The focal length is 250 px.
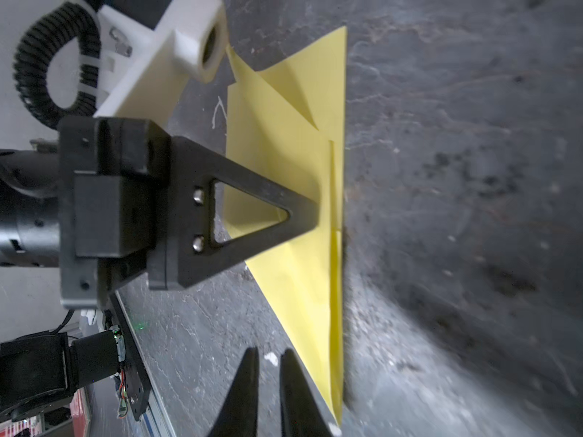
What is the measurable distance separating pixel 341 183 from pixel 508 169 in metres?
0.064

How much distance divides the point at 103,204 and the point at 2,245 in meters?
0.065

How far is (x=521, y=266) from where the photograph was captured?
0.092 metres

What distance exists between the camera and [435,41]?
10.6 centimetres

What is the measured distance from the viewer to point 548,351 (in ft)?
0.292

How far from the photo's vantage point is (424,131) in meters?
0.109

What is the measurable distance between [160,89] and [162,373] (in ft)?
0.998

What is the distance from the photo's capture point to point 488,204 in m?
0.097

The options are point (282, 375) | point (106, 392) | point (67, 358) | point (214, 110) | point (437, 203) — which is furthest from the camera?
point (106, 392)

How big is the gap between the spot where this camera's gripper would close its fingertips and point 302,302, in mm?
58

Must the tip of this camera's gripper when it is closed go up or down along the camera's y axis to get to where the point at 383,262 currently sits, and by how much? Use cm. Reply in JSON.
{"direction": "up", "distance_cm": 3.1}

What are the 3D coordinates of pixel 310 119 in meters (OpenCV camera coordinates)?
(0.010, -0.054, 0.144)

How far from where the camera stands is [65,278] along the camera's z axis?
0.253 feet

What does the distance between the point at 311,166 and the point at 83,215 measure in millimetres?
109

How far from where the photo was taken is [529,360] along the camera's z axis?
0.091 metres

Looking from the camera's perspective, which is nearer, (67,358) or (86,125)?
(86,125)

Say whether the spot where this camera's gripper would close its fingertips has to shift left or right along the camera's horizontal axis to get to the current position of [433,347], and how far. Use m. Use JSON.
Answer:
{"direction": "right", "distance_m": 0.069}

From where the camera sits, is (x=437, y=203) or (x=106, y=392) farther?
(x=106, y=392)

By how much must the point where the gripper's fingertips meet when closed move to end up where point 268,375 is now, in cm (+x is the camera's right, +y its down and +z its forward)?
(-0.7, 5.3, 7.7)

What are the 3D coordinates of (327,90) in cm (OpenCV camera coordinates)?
(1.9, -6.6, 13.8)

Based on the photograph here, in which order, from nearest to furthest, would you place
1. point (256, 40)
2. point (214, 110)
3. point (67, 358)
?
point (256, 40)
point (214, 110)
point (67, 358)

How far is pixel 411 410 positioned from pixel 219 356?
0.499 feet

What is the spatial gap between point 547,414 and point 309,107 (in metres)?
0.153

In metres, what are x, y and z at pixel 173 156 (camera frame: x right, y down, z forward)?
(-0.053, -0.026, 0.104)

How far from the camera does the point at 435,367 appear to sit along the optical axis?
4.28 inches

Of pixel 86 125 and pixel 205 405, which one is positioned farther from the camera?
pixel 205 405

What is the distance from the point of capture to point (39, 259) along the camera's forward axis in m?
0.100
